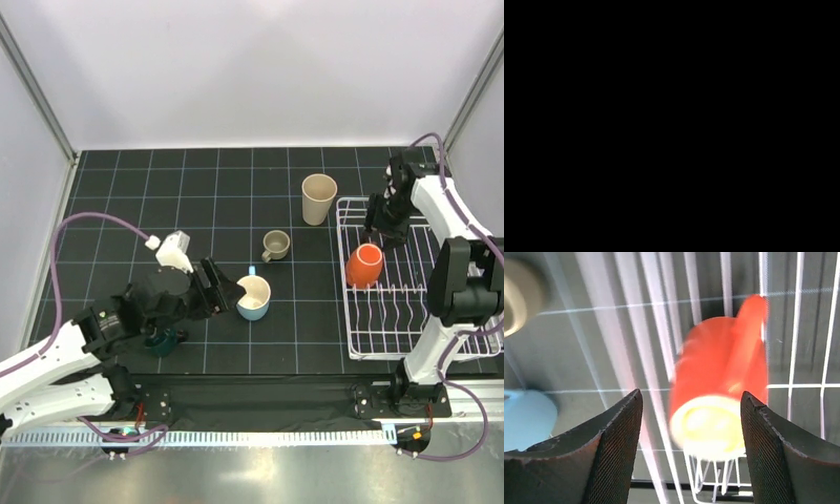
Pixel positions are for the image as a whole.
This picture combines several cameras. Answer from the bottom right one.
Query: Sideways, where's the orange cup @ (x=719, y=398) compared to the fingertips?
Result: 1.8cm to the right, roughly.
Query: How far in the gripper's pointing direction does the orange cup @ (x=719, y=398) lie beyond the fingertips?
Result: Around 1.5cm forward.
